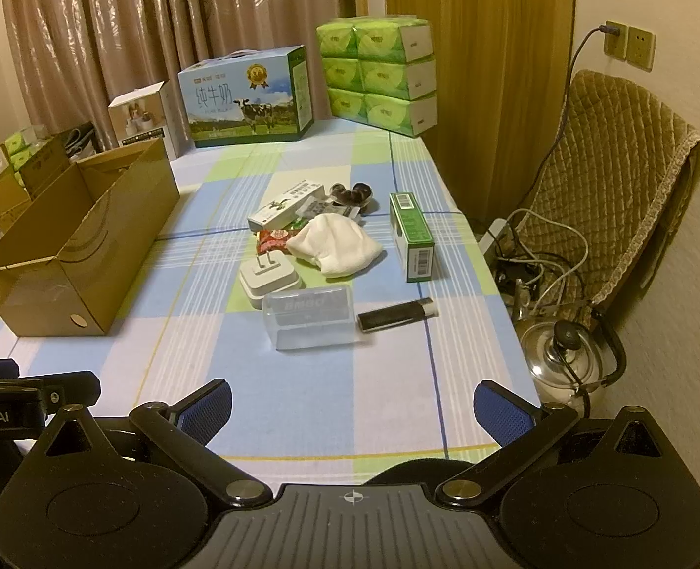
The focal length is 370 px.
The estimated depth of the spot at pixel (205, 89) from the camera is 70.7 centimetres.
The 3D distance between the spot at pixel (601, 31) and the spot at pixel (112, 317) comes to 106.4 centimetres.
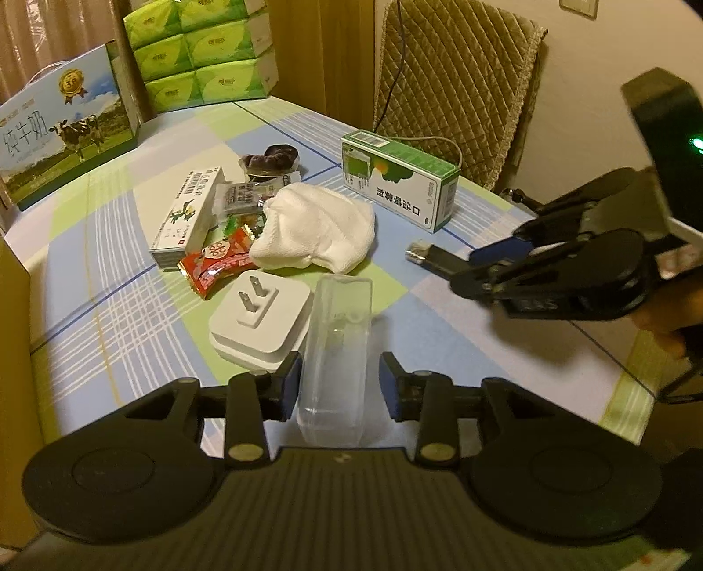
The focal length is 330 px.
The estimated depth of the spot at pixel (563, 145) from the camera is 58.9 centimetres.
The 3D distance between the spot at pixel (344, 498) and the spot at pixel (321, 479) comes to 0.6 centimetres.
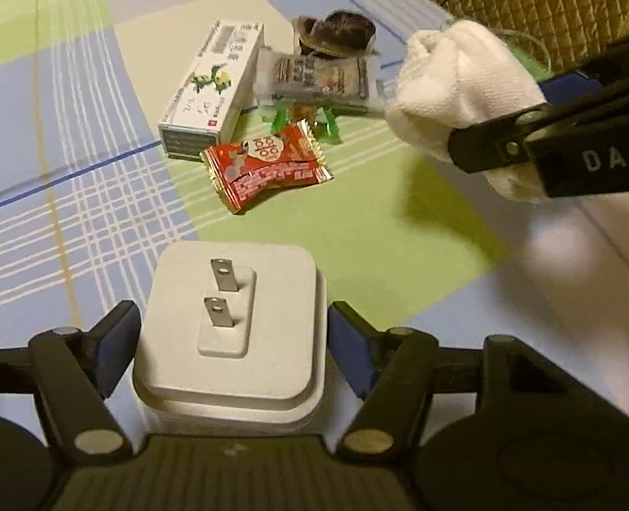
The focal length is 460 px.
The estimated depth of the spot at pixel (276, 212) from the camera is 25.6 centimetres.
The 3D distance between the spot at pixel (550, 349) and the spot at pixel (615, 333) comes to 5.0 centimetres.
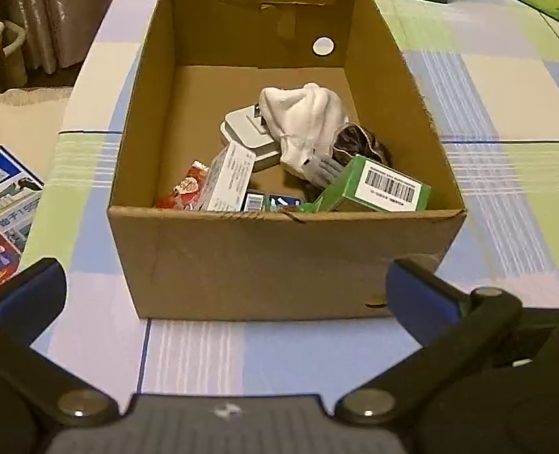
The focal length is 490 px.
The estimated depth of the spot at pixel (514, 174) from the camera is 49.2 centimetres.
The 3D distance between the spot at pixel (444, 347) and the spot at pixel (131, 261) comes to 24.9 centimetres.
